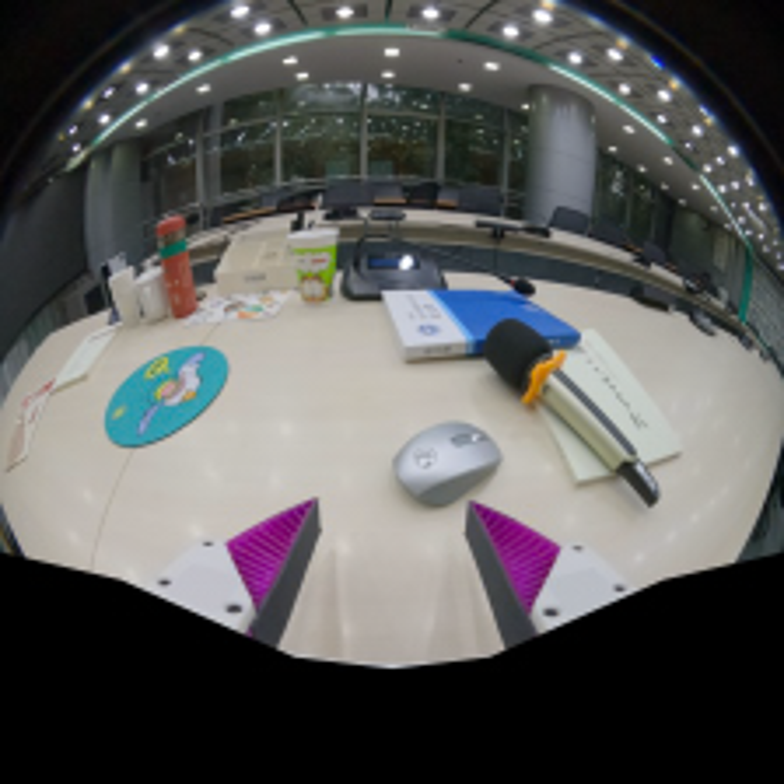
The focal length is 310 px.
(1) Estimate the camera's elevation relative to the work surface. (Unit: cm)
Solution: ~22.0cm
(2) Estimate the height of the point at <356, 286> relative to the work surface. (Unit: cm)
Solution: ~2.5cm
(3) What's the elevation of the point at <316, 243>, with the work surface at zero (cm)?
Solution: ~12.2cm
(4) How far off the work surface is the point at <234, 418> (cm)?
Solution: ~0.0cm
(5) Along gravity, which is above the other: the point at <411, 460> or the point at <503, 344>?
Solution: The point at <503, 344>
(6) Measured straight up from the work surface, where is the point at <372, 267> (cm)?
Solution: ~4.7cm
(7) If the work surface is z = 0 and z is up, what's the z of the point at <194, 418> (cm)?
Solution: ~0.0cm
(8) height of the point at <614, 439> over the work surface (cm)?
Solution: ~4.1cm
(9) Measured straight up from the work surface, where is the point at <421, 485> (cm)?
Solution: ~2.4cm
